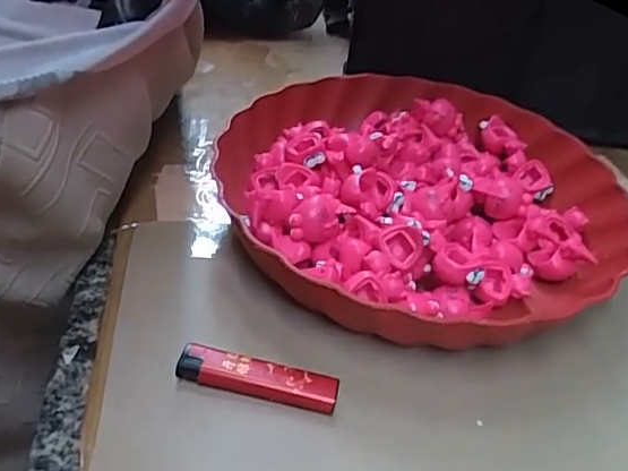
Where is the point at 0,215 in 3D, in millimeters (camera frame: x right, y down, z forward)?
(-149, -9, 297)

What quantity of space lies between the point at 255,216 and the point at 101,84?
0.110m

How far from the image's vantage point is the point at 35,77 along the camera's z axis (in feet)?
0.866

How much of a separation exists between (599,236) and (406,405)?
0.586ft

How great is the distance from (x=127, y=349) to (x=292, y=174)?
150 mm

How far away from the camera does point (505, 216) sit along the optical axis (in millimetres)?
409

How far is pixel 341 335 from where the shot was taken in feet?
1.090

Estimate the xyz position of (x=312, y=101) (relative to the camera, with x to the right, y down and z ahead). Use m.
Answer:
(-0.001, -0.103, 0.490)

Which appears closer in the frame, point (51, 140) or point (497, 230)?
point (51, 140)

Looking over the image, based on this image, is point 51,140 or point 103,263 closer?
point 51,140

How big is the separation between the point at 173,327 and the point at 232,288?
42mm

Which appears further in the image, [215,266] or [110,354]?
[215,266]

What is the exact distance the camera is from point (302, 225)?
348 millimetres

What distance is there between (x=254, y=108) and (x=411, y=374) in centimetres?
22.7

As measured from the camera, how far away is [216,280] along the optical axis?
0.361 m

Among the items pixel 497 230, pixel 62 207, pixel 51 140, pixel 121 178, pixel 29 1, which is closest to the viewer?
pixel 29 1

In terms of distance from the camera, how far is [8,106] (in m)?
0.259

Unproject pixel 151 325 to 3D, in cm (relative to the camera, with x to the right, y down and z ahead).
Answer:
(-8.6, 4.7, 33.2)

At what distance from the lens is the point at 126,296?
34.5 centimetres

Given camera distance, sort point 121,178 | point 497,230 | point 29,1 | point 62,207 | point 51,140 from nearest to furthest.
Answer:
point 29,1 → point 51,140 → point 62,207 → point 121,178 → point 497,230

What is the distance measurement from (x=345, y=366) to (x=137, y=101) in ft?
0.585

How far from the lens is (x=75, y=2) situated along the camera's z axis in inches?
10.88

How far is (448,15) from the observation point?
56.5cm
